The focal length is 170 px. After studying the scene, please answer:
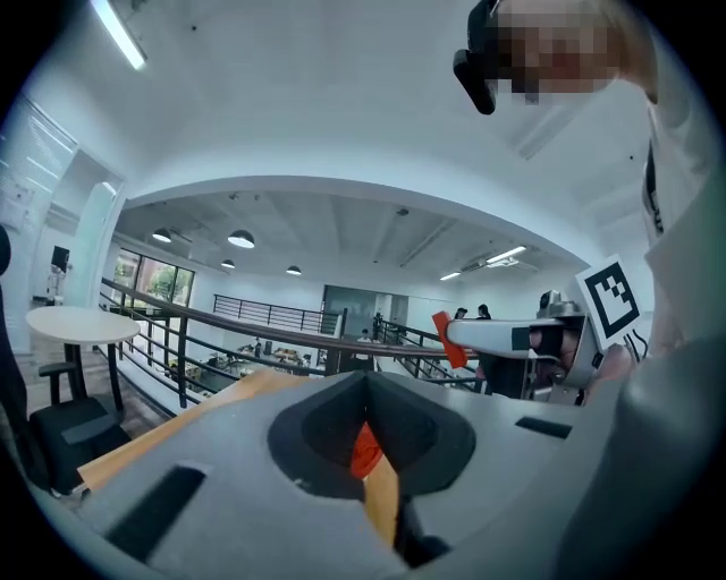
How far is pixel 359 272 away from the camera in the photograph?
6.88 m

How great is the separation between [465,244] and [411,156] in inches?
160.27

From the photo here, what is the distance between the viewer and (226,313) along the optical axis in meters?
6.39

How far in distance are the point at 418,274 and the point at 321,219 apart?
4457 millimetres

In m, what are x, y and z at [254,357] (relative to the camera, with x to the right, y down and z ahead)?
(-0.765, 0.504, 1.057)

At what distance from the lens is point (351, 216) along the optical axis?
4.28 m

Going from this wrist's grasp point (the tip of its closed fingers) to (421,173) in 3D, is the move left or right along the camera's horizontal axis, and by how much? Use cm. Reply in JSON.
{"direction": "right", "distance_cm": 49.1}

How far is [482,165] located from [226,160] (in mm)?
2565

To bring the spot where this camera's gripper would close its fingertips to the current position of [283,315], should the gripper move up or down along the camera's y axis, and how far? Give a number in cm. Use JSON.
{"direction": "down", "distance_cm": 112.9}

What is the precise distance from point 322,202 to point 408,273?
4536mm

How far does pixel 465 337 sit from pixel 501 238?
16.934 feet

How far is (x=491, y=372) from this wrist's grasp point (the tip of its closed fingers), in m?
0.14

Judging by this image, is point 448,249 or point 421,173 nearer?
point 421,173

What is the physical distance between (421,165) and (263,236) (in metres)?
6.10

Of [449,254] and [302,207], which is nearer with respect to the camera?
[302,207]

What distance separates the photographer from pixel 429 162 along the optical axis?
1.27 metres

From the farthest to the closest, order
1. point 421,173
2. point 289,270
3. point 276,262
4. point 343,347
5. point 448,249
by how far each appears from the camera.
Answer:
point 276,262, point 289,270, point 448,249, point 421,173, point 343,347

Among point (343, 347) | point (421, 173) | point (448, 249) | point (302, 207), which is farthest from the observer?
point (448, 249)

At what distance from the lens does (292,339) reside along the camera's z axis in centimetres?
106.0

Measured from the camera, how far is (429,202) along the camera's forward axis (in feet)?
4.24

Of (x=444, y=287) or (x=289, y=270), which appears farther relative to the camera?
(x=444, y=287)

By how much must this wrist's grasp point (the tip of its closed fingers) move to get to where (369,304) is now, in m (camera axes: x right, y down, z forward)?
(0.286, 0.643, 6.765)

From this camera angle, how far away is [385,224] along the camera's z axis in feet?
14.56

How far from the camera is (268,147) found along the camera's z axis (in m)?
1.20

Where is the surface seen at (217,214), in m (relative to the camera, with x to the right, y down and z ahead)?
(-4.310, -2.163, 3.985)

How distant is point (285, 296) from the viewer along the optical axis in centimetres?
665.1

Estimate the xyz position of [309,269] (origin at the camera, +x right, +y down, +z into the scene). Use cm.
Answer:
(-215.1, -73.4, 678.6)
